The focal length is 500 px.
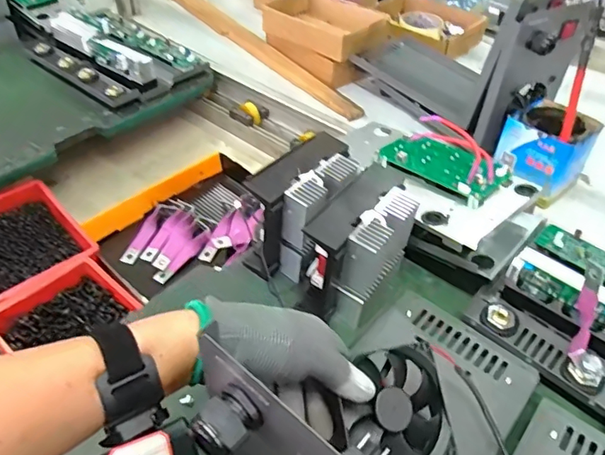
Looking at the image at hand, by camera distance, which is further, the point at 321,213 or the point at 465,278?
the point at 465,278

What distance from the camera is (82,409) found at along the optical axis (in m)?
0.30

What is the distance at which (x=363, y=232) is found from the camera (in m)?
0.47

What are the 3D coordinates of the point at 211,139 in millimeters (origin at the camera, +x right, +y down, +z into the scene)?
(-167, -162, 910)

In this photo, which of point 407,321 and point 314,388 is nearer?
point 314,388

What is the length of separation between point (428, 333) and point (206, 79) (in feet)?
2.06

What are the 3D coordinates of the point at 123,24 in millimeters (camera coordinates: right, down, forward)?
(-366, -415, 1003)

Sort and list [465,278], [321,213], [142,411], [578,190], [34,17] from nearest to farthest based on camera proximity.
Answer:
[142,411] < [321,213] < [465,278] < [578,190] < [34,17]

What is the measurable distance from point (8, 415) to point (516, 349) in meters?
0.44

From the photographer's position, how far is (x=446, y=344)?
1.668 ft

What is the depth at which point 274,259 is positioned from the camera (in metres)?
0.57

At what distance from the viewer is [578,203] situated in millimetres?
722

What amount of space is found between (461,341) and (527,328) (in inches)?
2.96

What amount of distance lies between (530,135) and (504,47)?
0.391 ft

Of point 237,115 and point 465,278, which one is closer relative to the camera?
point 465,278

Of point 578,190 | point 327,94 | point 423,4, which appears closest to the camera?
point 578,190

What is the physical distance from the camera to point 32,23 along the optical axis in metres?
0.97

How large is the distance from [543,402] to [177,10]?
3.469 ft

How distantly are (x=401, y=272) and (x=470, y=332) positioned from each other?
10.4 cm

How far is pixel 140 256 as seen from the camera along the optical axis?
0.69 m

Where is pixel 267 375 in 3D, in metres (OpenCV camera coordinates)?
(-0.024, 0.101, 0.350)

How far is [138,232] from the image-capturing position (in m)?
0.71

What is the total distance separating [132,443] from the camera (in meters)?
0.33
